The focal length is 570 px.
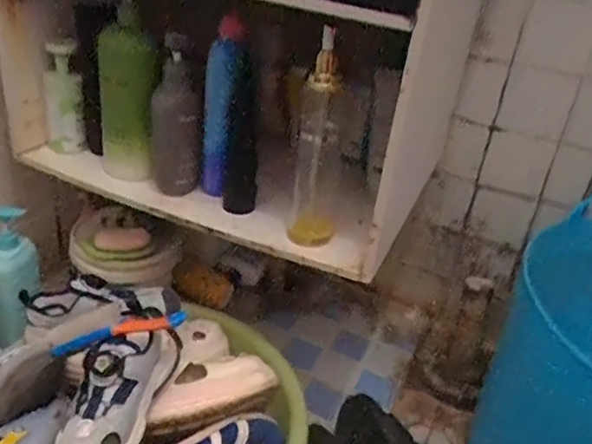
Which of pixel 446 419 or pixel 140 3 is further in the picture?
pixel 446 419

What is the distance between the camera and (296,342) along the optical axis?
1.113m

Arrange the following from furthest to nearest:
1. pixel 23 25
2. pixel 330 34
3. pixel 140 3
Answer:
pixel 23 25 > pixel 140 3 > pixel 330 34

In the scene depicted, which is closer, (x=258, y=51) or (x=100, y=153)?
(x=258, y=51)

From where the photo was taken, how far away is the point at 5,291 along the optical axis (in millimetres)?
859

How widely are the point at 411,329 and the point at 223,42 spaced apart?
68.2cm

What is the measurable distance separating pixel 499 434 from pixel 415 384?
0.201 meters

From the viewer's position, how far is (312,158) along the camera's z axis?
27.55 inches

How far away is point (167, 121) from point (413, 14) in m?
0.386

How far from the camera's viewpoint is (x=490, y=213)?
1028 mm

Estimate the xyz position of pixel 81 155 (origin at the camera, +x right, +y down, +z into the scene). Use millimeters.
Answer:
(-332, -102, 888)

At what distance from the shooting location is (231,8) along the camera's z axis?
66.1 centimetres

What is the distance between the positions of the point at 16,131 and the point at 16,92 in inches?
2.35

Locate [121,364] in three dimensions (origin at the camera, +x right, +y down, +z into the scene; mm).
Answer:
(-183, 150, 602)

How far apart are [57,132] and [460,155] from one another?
0.669 m

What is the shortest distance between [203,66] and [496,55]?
485mm

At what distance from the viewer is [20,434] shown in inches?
23.44

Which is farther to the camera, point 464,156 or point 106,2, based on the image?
point 464,156

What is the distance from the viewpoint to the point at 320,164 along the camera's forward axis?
0.721 meters

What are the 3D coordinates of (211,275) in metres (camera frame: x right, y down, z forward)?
(-0.171, 0.107, 1.156)

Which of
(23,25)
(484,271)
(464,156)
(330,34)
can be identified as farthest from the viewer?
(484,271)

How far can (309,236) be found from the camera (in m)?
0.739

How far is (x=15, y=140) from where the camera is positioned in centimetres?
87.3
